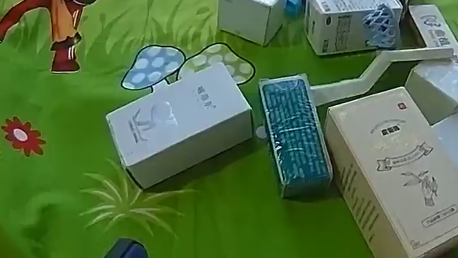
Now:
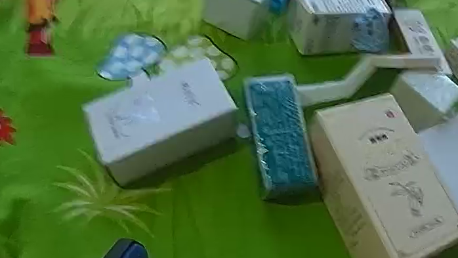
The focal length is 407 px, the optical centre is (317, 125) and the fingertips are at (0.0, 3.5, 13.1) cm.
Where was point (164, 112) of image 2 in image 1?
[181, 116]
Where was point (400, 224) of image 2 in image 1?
[413, 214]
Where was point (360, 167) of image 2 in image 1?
[372, 159]
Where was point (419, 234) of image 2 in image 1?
[432, 223]
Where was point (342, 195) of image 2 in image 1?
[357, 189]
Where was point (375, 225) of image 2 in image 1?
[388, 216]
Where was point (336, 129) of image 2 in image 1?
[348, 123]
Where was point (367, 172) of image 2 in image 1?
[379, 163]
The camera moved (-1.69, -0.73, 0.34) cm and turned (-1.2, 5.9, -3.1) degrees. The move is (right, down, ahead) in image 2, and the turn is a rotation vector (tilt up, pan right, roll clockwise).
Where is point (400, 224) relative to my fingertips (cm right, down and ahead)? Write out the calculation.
In image 1: (413, 214)
Lens distortion: small
With the camera's turn undone = (413, 214) rotated by (1.2, -5.9, 3.1) degrees = (365, 207)
Parallax in x = 365 - 400 = -35 px
Pixels from centre = 365 - 317 = 48 px
Depth = (focal length * move right - pixels from centre * move ahead) / parallax = (407 * (-1.69) - 48 * 0.34) / (-35) = (-687.83 - 16.32) / (-35) = -704.15 / (-35) = 20.1 cm
Right of the camera: about 4.3 cm
Down from the camera: about 5.1 cm
From the fingertips = (right, down, depth) - fingertips = (4.3, 5.1, 20.1) - (0.0, 3.5, 13.1) = (4.3, 1.6, 7.0) cm
Would closing now pinch that exact spot? no
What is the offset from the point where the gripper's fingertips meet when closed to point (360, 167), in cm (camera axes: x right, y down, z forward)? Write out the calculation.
In image 1: (372, 159)
Lens distortion: small
With the camera's turn undone = (372, 159) rotated by (1.2, -5.9, 3.1) degrees = (328, 152)
Parallax in x = 328 - 360 = -32 px
Pixels from centre = 328 - 317 = 11 px
Depth = (focal length * move right - pixels from centre * move ahead) / parallax = (407 * (-1.69) - 11 * 0.34) / (-32) = (-687.83 - 3.74) / (-32) = -691.57 / (-32) = 21.6 cm
Right of the camera = (x - centre x) * depth / focal length = (360 - 317) * 21.6 / 407 = 2.3 cm
Down from the camera = (y - centre y) * depth / focal length = (167 - 125) * 21.6 / 407 = 2.2 cm
From the fingertips = (right, down, depth) - fingertips = (2.3, 2.2, 21.6) - (0.0, 3.5, 13.1) = (2.3, -1.3, 8.5) cm
Would closing now pinch that exact spot? no
